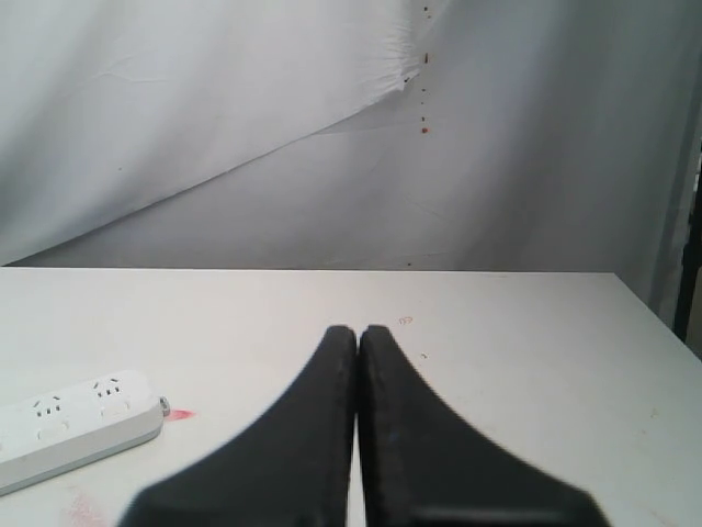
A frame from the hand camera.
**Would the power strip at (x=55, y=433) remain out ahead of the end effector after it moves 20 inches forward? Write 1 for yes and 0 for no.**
0

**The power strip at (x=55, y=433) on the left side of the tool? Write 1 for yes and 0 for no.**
1

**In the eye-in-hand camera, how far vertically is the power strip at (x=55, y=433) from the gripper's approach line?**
7.5 inches down

